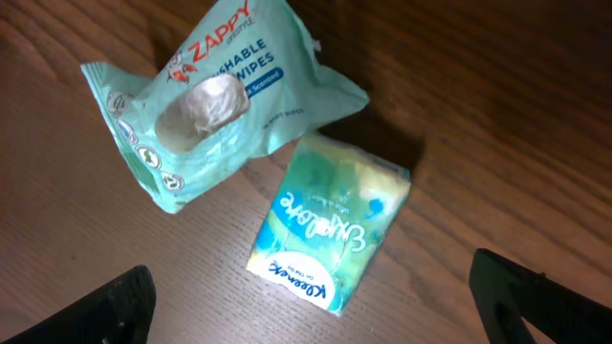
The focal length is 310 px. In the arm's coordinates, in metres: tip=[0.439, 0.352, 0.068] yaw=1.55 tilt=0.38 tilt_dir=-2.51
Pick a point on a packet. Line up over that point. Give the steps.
Packet: pixel (342, 191)
Going straight down, the gripper lands at: (326, 237)
Error right in the image ≈ 0.008 m
Error up in the image ≈ 0.021 m
Image right, in the arm's axes = (cos(yaw), sin(yaw)) = (cos(1.55), sin(1.55)) = (0.021, 1.000)
Image up, in the arm's axes = (-sin(yaw), cos(yaw)) = (-1.000, 0.021)
Move = error right · image right + error up · image up = 0.008 · (0.021, 1.000) + 0.021 · (-1.000, 0.021) = (-0.021, 0.008) m
Goal = tip + move = (0.439, 0.352) + (-0.021, 0.008) = (0.418, 0.360) m
Distance to move = √((-0.021)² + 0.008²) = 0.022 m
Already lined up (within 0.02 m)? 0.022 ≥ 0.02, so no
